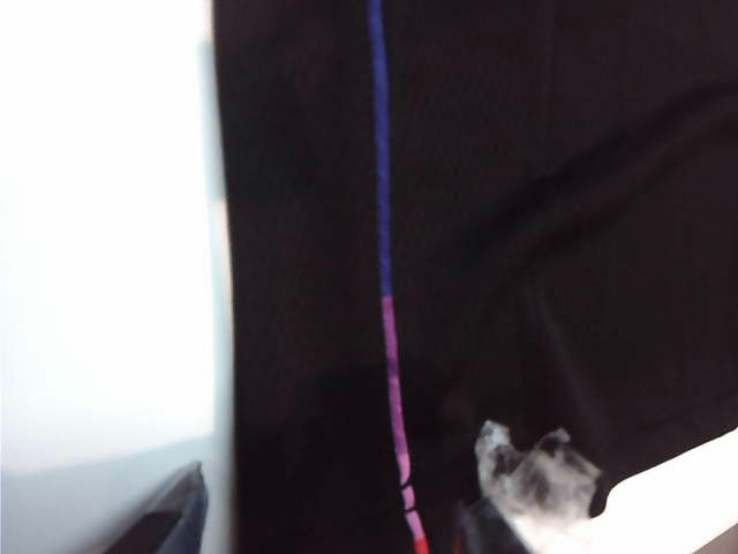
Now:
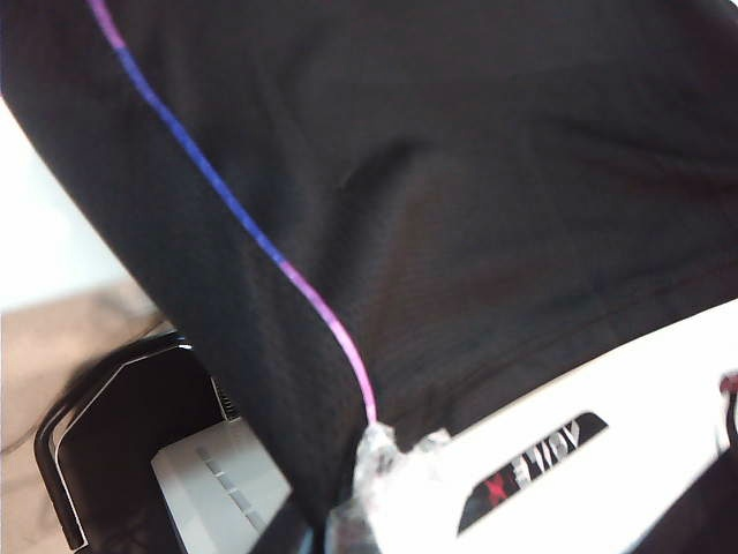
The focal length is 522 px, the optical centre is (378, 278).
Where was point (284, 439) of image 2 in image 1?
moved
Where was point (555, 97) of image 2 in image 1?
out of view
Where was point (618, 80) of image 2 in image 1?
out of view
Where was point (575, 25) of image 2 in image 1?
out of view
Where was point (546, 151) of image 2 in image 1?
out of view
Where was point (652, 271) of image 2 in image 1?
out of view
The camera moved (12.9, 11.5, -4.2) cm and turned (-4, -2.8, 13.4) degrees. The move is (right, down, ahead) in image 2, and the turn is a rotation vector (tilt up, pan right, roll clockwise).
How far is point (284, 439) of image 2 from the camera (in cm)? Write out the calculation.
In image 1: it moved, so can't triangulate
Depth by eye ≈ 12.6 cm
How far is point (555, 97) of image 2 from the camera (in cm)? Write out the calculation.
In image 1: out of view, so can't triangulate
Depth by eye ≈ 28.5 cm
